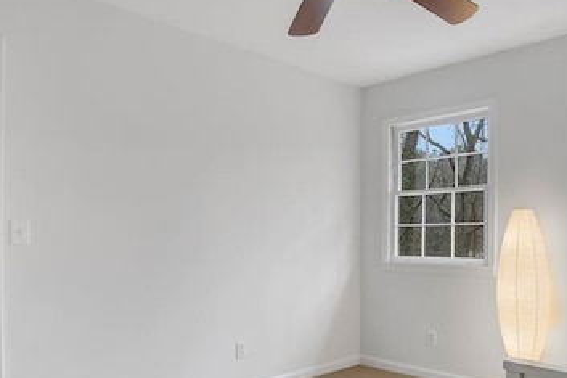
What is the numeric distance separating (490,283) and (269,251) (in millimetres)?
1661

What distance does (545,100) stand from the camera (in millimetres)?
3262

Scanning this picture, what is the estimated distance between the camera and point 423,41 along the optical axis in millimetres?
3413

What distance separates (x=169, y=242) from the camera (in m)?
3.31

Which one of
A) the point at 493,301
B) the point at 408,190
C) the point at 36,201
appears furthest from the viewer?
the point at 408,190

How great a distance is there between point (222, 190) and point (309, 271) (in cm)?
100

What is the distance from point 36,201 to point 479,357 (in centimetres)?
301

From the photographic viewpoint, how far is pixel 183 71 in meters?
3.48

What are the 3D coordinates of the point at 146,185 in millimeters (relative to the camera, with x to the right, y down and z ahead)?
(-811, -6, 3249)

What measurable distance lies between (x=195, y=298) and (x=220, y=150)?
1.02m

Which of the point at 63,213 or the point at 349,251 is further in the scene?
the point at 349,251

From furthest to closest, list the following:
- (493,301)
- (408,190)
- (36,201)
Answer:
1. (408,190)
2. (493,301)
3. (36,201)

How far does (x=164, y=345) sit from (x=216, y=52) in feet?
6.44

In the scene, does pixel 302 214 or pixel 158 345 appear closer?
pixel 158 345

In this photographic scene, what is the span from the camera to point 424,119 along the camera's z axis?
4061 mm

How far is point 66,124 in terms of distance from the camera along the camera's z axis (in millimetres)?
2996

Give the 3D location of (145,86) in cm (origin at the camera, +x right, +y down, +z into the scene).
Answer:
(-81, -61, 330)

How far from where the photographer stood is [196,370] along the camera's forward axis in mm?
3339

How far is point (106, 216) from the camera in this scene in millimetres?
3086

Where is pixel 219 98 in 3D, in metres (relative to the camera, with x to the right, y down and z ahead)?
(-0.42, -0.60, 3.63)

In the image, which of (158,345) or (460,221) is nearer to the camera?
(158,345)

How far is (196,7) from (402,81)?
184cm

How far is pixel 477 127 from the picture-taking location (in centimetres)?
376
